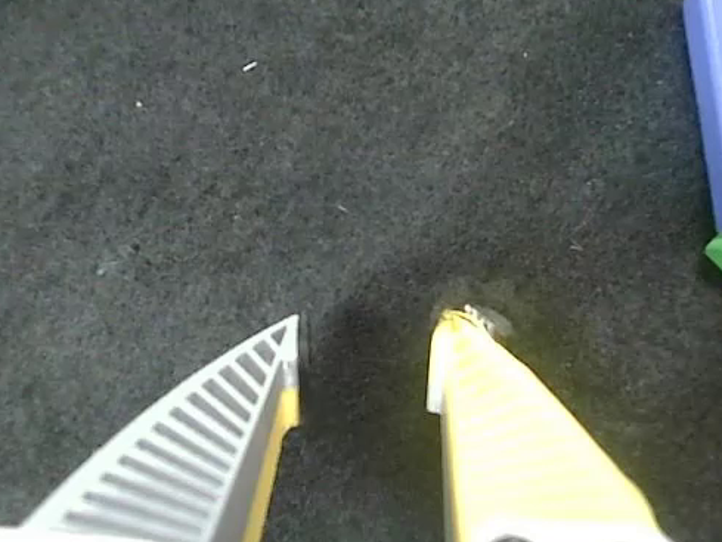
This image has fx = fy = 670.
How far does the surface at column 637, row 191 lie from the point of view of this shot in cm? Roughly is fine.
=> 13 cm
How far does the surface at column 579, row 322 lie from the point of view of this shot in cm? Roughly is fine.
=> 14 cm
How far does the surface at column 458, row 189 lie from the point of view of this shot in cm? Roughly is fine.
=> 13 cm
How far does the surface at column 312, row 302 lie from the point of view of this shot in cm? Roughly is fine.
=> 14 cm
How far does the surface at column 211, row 52 lie from the point of view of this shot in cm? Roughly is fine.
=> 13 cm
How far does the surface at column 637, row 186 lie from the point of view of this shot in cm? Roughly is fine.
=> 13 cm
